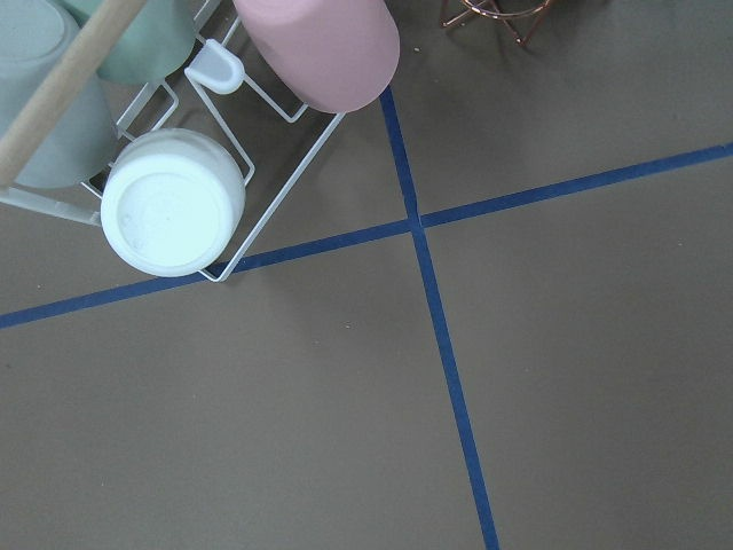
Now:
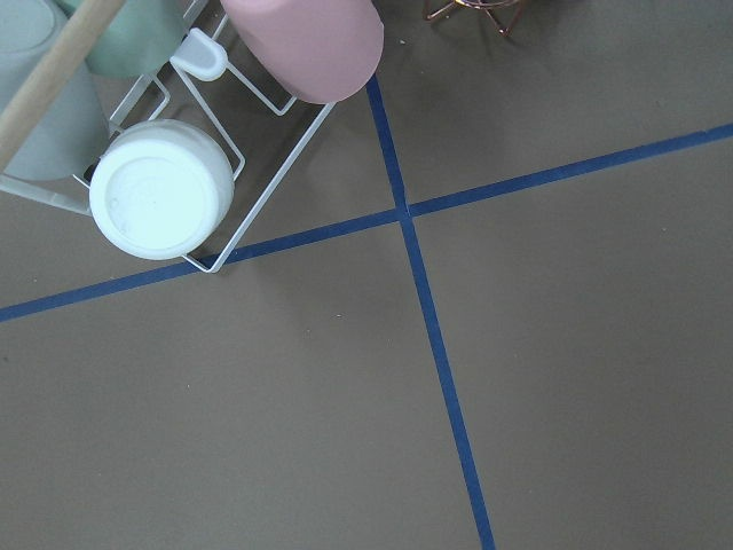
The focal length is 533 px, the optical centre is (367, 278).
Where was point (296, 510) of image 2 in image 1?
[302, 523]
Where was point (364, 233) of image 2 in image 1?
[375, 243]
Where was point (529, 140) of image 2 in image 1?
[544, 151]
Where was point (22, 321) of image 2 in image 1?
[25, 328]
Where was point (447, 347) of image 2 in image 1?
[457, 361]
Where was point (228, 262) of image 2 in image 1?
[236, 271]
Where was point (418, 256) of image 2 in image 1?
[430, 267]
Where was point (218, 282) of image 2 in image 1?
[225, 291]
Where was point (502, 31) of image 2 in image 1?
[519, 40]
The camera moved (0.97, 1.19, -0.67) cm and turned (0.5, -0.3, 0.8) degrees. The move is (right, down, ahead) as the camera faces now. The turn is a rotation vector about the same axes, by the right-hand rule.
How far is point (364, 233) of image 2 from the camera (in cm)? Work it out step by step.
In image 1: (375, 243)
Lens distortion: small
With the camera's turn undone = (375, 243) rotated by (-0.5, 0.3, -0.8) degrees = (377, 248)
Parallax in y = 248 - 233 = 15 px
Pixels from centre = 248 - 278 = -30 px
Depth = (focal length × move down - pixels from centre × move ahead) / parallax = (533 × 1.19 - (-30) × (-0.67)) / 15 = (634.27 - 20.1) / 15 = 614.17 / 15 = 40.9 cm
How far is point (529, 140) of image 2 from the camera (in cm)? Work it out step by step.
In image 1: (544, 151)
Lens distortion: small
With the camera's turn undone = (544, 151) rotated by (-0.5, 0.3, -0.8) degrees = (545, 153)
Parallax in x = 545 - 529 = 16 px
Pixels from centre = 545 - 367 = 178 px
Depth = (focal length × move right - pixels from centre × move ahead) / parallax = (533 × 0.97 - 178 × (-0.67)) / 16 = (517.01 - (-119.26)) / 16 = 636.27 / 16 = 39.8 cm
